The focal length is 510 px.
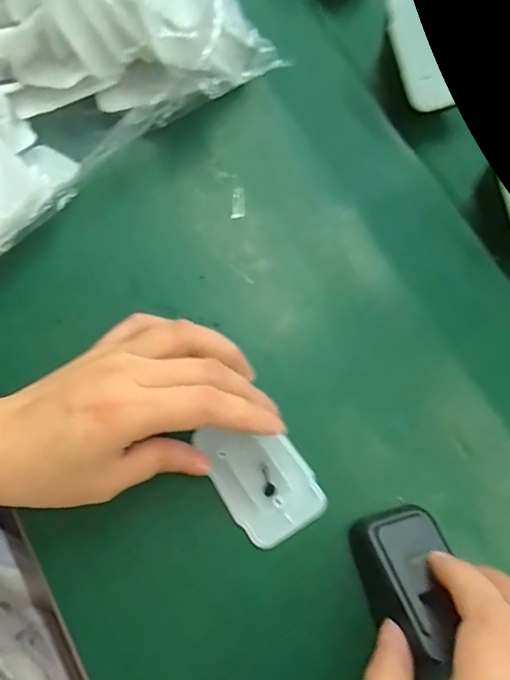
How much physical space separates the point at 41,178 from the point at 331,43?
205 millimetres

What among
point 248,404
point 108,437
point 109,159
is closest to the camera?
point 108,437

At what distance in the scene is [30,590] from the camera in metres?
0.333

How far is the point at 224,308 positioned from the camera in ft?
0.947

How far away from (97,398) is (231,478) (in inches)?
3.44

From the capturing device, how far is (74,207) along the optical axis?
0.291 m

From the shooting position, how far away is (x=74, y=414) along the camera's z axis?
0.685ft

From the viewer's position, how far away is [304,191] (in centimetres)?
31.1

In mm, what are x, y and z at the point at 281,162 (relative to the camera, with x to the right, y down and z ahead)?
(14, -105, 316)

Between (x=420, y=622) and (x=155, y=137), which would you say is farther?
(x=155, y=137)

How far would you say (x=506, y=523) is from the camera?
26.1 cm

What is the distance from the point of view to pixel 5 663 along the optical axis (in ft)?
0.915

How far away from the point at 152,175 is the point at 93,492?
19.1 cm

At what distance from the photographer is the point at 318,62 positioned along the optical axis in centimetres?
33.7

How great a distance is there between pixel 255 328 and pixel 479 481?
142mm

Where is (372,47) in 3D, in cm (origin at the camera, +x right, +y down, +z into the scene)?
(7.1, -18.2, 34.2)

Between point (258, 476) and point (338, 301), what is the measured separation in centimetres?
11.0

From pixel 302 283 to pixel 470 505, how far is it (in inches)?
5.76

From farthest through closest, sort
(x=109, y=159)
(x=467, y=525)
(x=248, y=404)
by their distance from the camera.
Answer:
(x=109, y=159) > (x=467, y=525) > (x=248, y=404)

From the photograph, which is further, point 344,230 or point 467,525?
point 344,230

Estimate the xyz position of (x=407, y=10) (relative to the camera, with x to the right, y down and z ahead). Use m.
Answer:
(0.085, -0.186, 0.313)

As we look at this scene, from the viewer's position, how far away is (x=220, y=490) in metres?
0.258
